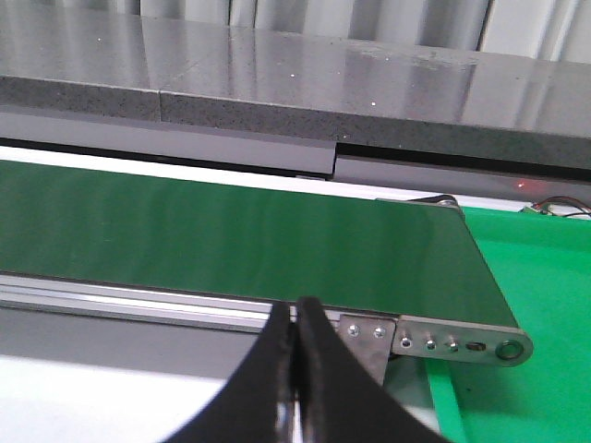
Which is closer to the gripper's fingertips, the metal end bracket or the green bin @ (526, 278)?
the metal end bracket
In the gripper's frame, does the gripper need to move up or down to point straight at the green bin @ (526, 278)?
down
